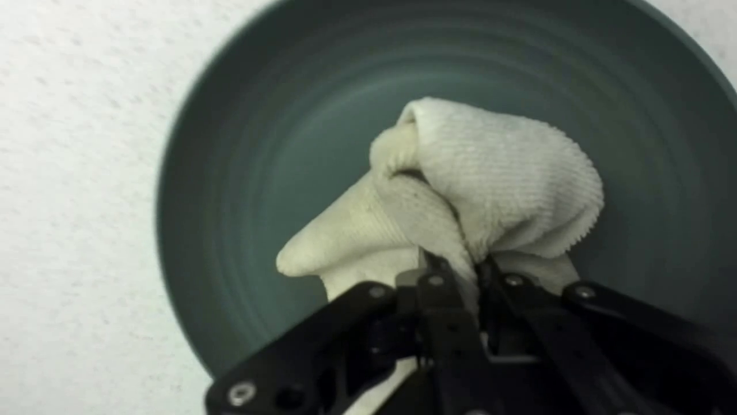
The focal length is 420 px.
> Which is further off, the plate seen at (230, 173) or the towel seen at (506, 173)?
the plate
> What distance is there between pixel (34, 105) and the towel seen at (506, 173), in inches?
9.4in
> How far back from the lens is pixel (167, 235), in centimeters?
21.5cm
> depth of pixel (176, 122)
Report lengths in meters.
0.188m
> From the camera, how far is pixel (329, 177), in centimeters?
20.8cm
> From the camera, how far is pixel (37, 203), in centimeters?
24.3cm
